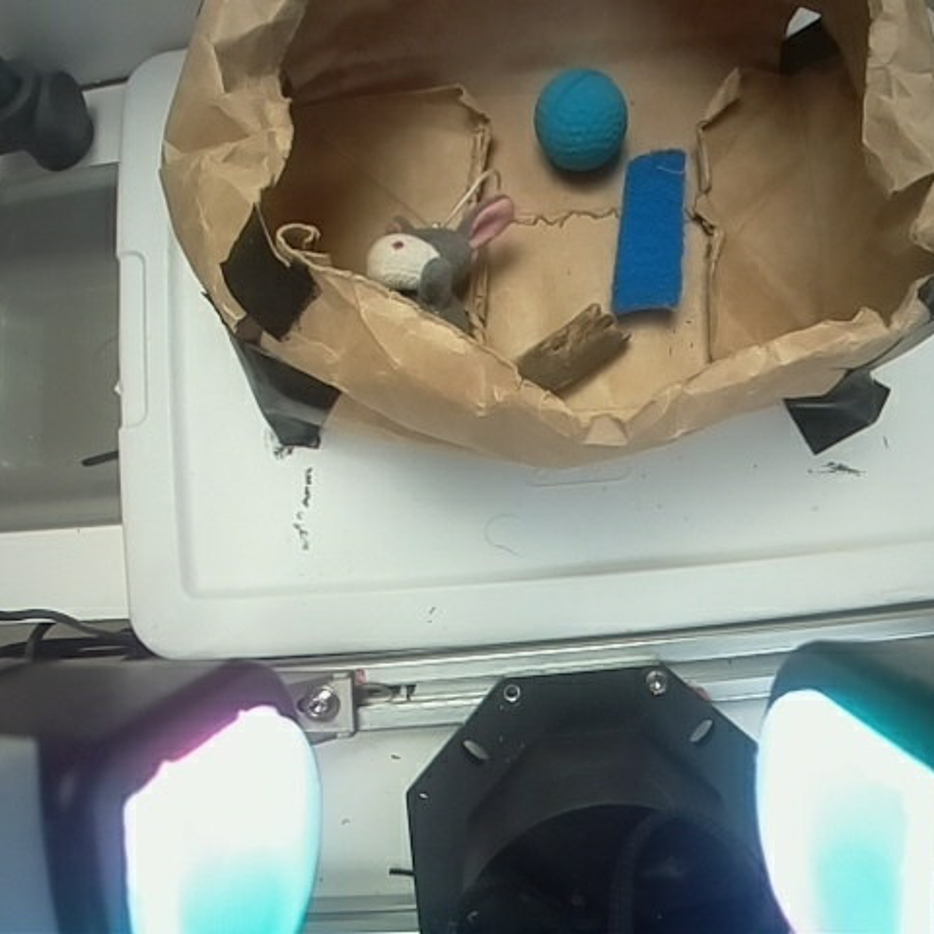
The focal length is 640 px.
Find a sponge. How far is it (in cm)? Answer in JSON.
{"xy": [652, 230], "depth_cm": 27.1}
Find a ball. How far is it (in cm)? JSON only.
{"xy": [582, 119], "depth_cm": 26.4}
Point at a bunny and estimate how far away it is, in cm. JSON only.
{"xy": [429, 255], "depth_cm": 24.3}
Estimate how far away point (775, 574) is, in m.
0.279
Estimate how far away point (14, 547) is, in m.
0.311
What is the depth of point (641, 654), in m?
0.277
